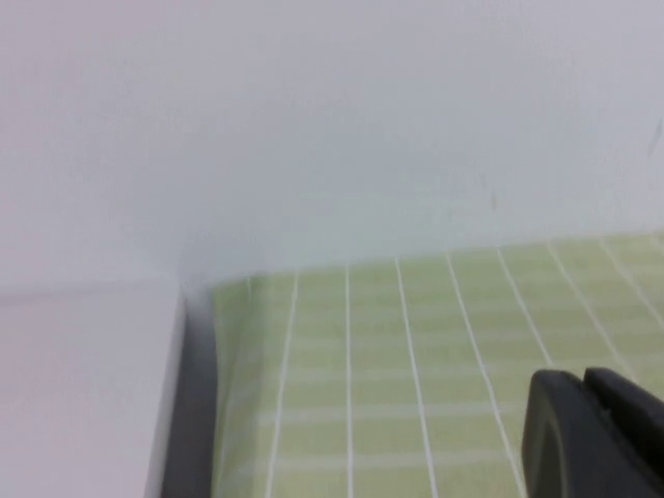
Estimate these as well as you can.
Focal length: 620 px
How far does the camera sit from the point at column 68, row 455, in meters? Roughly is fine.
Approximately 0.42 meters.
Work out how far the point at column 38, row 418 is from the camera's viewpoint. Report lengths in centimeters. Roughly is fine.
Depth: 46 centimeters.
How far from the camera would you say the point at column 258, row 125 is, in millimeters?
About 554 millimeters from the camera.
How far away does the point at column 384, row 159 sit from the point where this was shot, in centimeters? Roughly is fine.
That's 58 centimeters.
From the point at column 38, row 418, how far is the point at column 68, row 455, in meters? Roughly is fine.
It comes to 0.05 meters.
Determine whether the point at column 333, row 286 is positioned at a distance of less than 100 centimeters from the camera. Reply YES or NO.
YES
